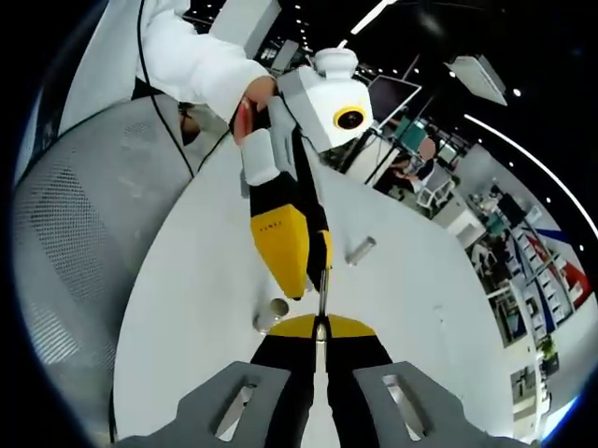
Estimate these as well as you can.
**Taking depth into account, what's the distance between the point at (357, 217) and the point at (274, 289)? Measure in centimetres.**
30.6 cm.

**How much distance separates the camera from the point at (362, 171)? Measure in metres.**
2.119 m.

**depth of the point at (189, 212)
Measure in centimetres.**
26.5 cm.

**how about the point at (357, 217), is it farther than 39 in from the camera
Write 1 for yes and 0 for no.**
0

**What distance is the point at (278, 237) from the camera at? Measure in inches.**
4.2 in.

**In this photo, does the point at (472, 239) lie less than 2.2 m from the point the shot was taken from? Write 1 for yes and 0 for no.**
0

